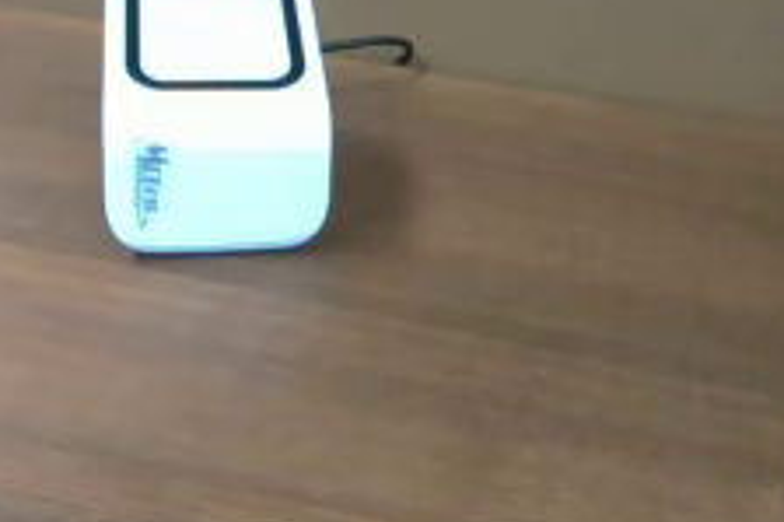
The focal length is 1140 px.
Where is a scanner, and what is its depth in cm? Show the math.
Pixel: (218, 103)
Endpoints: (103, 103), (330, 103)
Span in pixels = 330 - 103 = 227 px
Actual span: about 8.9 cm
Distance = focal length * actual span / span in pixels = 1140 * 8.9 / 227 = 44.7 cm
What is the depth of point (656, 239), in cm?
50.0
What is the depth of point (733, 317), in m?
0.450
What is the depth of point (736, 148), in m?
0.586
